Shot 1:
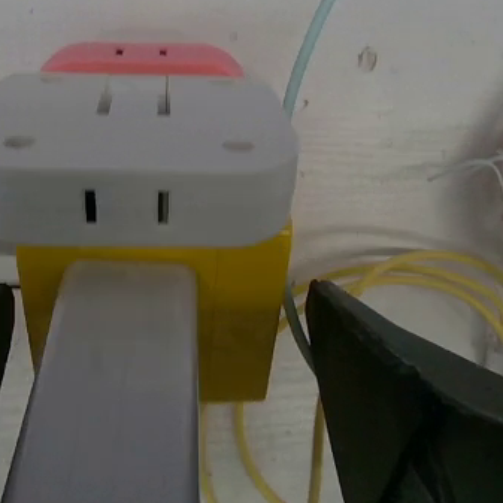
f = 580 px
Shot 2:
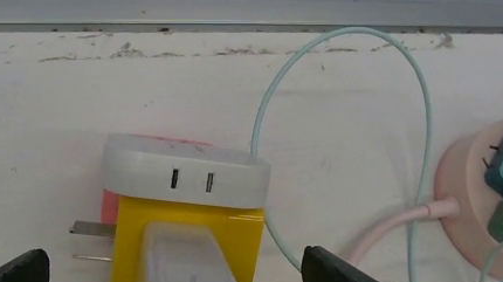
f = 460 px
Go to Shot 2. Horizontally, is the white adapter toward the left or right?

left

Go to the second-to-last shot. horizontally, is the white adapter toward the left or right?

left

